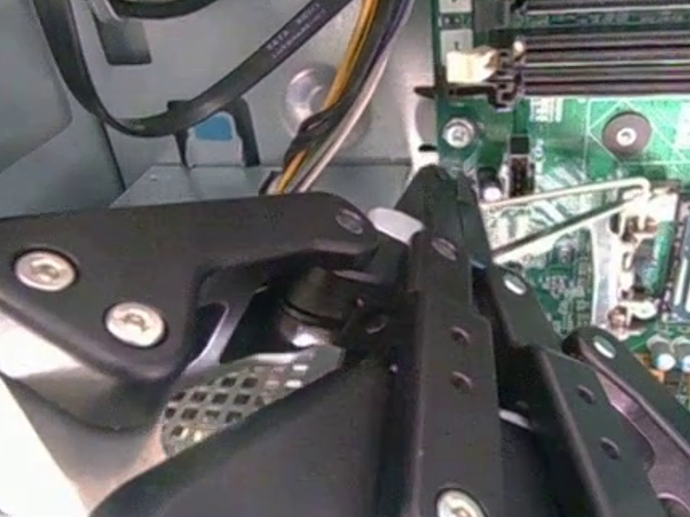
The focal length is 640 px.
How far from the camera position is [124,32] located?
19.1 centimetres

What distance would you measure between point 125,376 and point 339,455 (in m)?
0.025

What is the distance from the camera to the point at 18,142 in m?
0.178

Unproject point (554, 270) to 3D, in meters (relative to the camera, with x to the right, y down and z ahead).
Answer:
(0.064, 0.004, 0.191)

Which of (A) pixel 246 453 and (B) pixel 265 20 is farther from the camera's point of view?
(B) pixel 265 20

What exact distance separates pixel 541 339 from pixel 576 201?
3.00 inches

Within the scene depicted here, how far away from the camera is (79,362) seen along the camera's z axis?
0.221ft

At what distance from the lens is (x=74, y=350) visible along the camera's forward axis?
6.8cm

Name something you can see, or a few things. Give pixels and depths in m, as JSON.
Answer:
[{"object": "thin metal lever", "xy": [564, 223], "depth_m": 0.171}]

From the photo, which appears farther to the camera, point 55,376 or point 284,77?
point 284,77

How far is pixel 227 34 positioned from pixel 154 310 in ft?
0.424

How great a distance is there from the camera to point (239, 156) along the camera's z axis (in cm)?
20.3

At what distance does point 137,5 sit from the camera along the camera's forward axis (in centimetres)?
18.2

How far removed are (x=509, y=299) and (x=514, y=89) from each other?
58 mm

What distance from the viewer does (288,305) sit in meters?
0.113

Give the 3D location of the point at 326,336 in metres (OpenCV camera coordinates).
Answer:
(-0.003, 0.014, 0.112)

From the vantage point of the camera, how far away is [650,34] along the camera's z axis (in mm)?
142

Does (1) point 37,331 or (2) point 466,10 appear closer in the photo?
(1) point 37,331
